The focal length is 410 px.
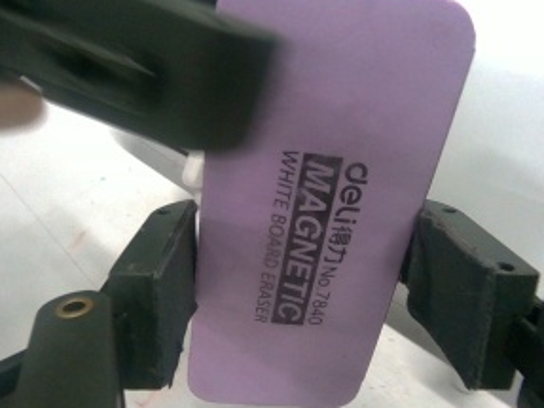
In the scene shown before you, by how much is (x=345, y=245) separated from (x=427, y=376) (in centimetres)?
11.0

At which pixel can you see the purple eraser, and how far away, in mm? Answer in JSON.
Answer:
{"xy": [328, 198], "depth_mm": 84}

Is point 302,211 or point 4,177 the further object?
point 4,177

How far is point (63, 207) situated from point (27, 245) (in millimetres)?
34

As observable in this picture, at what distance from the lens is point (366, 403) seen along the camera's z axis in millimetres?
162

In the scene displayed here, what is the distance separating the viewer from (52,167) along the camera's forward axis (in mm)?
312

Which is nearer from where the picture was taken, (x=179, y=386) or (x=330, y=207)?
(x=330, y=207)

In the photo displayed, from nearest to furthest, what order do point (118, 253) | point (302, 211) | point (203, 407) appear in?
point (302, 211) < point (203, 407) < point (118, 253)

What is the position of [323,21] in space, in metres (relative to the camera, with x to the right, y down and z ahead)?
(0.009, -0.031, 0.070)

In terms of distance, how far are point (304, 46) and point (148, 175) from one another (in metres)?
0.24

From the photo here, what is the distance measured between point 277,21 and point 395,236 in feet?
0.16

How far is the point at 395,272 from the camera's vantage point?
0.09 metres

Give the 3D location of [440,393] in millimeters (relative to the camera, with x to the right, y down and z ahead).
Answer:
(66, 74, 161)

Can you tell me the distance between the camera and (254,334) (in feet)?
0.31

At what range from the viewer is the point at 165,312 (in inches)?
2.74

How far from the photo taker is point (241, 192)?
82 mm

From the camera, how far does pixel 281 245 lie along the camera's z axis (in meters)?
0.09

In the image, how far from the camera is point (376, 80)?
2.94 inches
